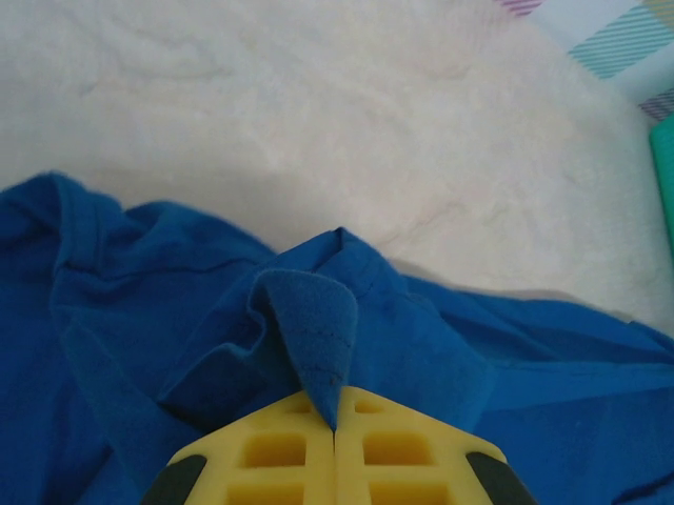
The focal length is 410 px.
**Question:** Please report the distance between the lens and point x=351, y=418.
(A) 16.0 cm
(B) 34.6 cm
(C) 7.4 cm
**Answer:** C

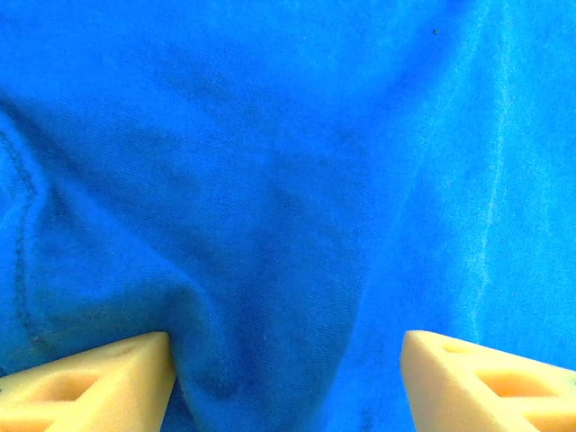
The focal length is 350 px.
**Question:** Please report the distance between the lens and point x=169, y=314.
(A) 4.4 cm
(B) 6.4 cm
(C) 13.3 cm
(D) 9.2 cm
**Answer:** D

